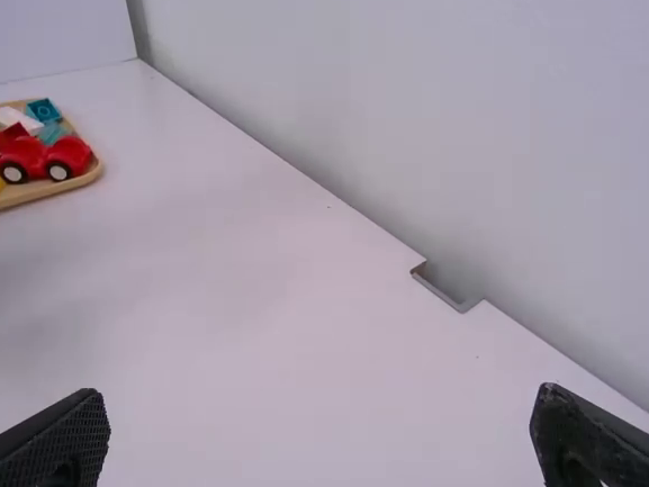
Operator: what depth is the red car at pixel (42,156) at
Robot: around 49.6cm
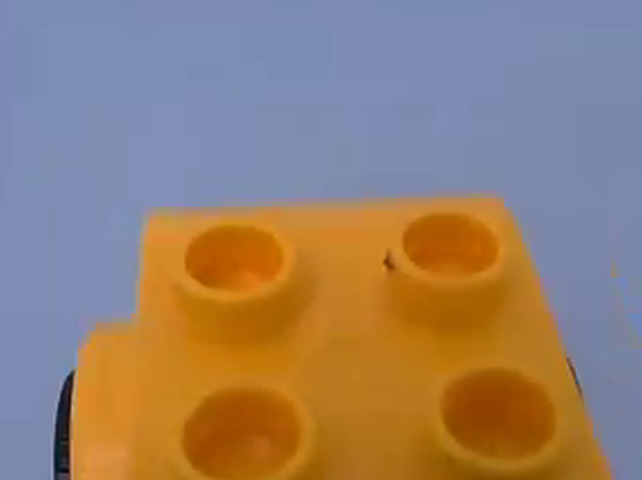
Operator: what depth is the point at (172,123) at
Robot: around 23.1cm
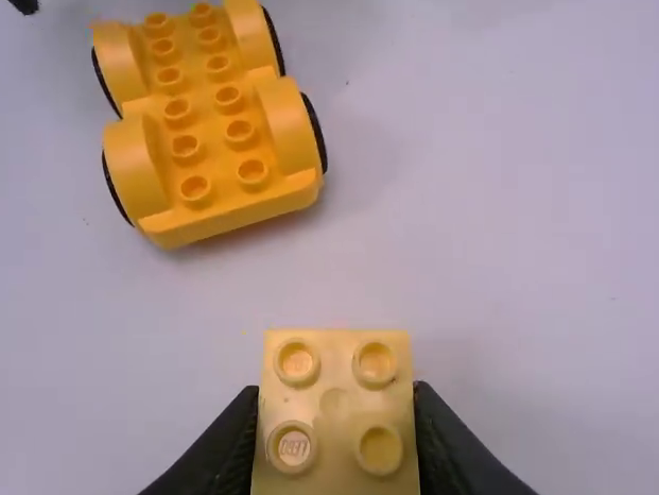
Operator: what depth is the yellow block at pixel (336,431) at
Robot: around 8.2cm
